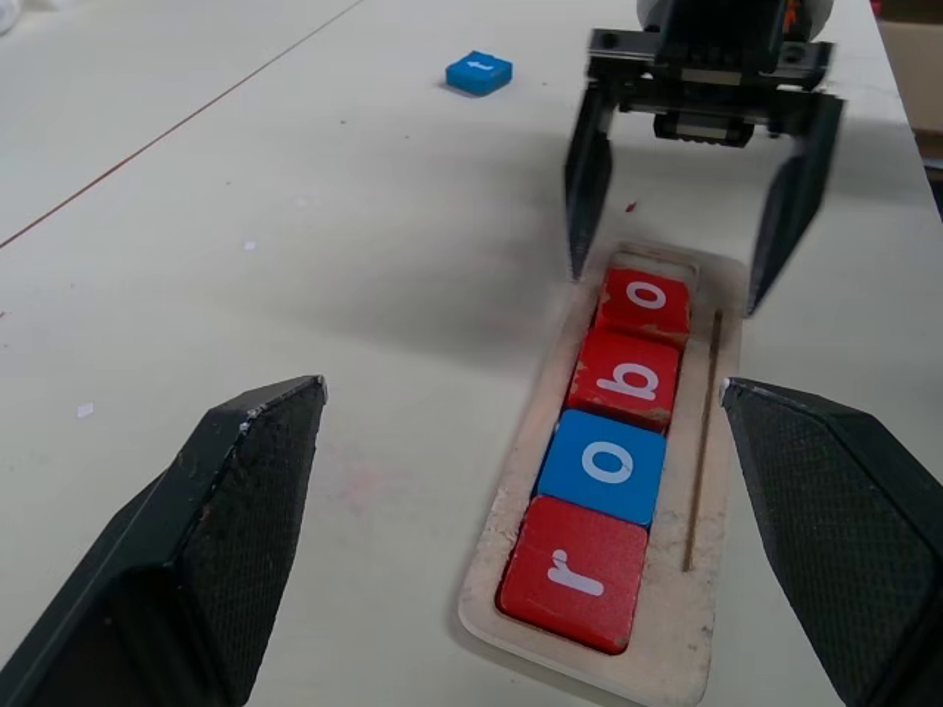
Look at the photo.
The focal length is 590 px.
For the blue block at [604, 463], the width is 3 centimeters.
The camera is separated from the blue block at [604, 463] by 16 centimeters.
